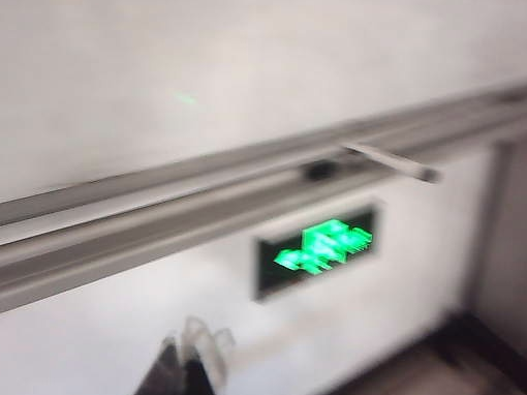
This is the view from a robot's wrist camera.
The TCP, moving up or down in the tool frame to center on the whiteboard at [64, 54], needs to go 9.7 centimeters up.
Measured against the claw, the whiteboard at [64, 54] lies left.
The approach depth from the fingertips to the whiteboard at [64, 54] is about 18.0 centimeters.
